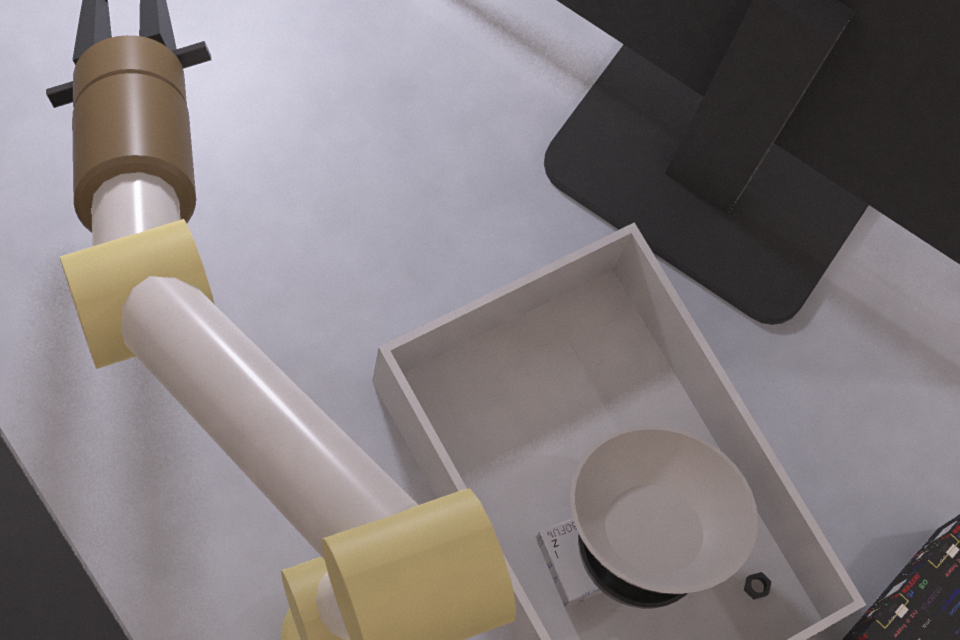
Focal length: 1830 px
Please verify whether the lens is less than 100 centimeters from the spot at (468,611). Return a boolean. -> true
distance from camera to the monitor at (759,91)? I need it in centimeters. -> 119
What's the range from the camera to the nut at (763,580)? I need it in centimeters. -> 126
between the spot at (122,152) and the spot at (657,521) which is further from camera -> spot at (657,521)
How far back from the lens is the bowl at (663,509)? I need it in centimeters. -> 122
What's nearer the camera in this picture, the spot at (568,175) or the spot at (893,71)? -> spot at (893,71)
